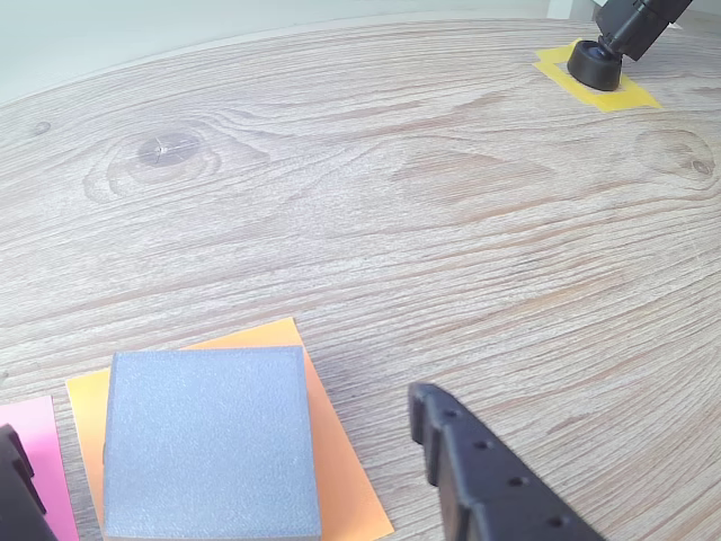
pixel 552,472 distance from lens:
24 cm
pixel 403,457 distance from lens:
25 cm
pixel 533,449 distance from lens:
25 cm
